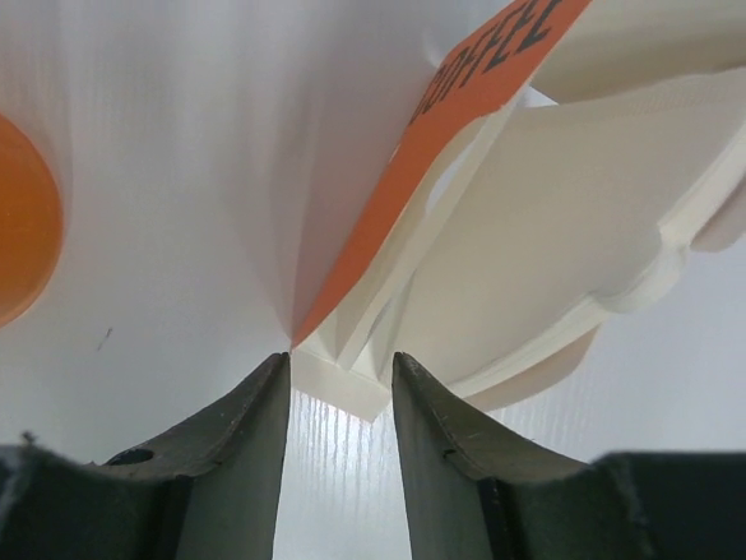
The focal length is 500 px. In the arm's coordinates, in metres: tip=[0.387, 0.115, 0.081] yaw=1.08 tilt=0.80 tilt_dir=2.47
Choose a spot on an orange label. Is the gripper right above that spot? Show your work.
Orange label: pixel (486, 69)
Going straight down, the gripper lands at: (319, 339)
Error right in the picture ≈ 0.032 m
Error up in the picture ≈ 0.076 m
Picture right, in the arm's axes = (cos(yaw), sin(yaw)) = (cos(1.08), sin(1.08)) = (0.471, 0.882)
Picture up, in the arm's axes = (-sin(yaw), cos(yaw)) = (-0.882, 0.471)
Move = error right × picture right + error up × picture up = 0.032 × (0.471, 0.882) + 0.076 × (-0.882, 0.471) = (-0.052, 0.064) m
Target = tip + move = (0.387, 0.115) + (-0.052, 0.064) = (0.335, 0.179) m
Length of the move = √((-0.052)² + 0.064²) = 0.082 m
Lined up (within 0.02 m)? 0.082 ≥ 0.02, so no
